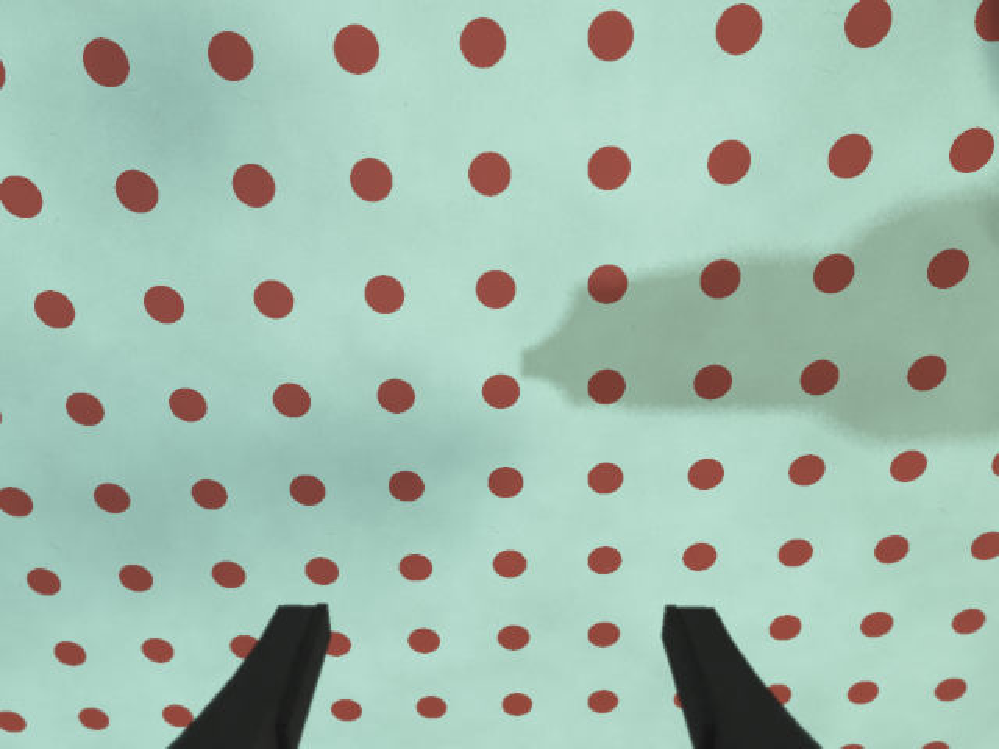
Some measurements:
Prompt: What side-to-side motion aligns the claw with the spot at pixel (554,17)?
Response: 1.6 centimetres right

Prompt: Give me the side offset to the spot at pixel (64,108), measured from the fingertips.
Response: 12.2 centimetres left

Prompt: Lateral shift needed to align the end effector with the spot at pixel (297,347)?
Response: 6.4 centimetres left

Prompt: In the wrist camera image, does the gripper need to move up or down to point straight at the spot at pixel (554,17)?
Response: up

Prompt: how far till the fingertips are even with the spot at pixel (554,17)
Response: 10.8 centimetres

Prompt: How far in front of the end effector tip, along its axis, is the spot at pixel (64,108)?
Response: 10.8 centimetres

